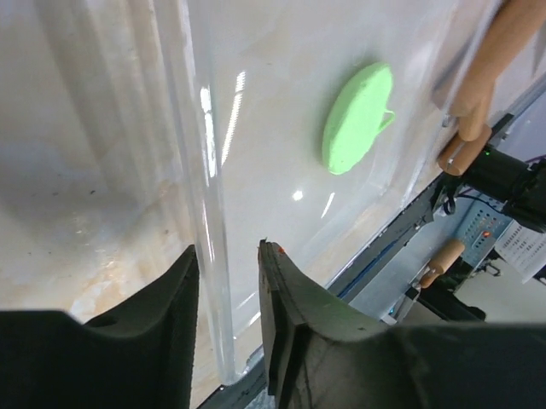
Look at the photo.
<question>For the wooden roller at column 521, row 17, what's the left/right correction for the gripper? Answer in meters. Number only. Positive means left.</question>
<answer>-0.219</answer>
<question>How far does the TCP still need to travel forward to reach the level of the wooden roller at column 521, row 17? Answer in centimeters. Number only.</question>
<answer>20.8</answer>
